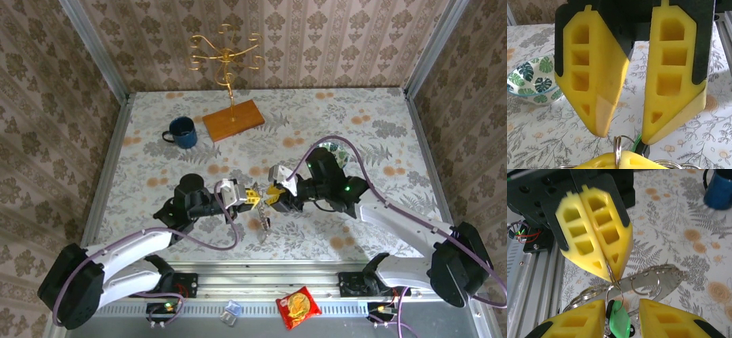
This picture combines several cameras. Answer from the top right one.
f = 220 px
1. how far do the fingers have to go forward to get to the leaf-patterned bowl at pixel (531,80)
325 mm
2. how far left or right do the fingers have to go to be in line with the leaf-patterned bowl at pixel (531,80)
left 165 mm
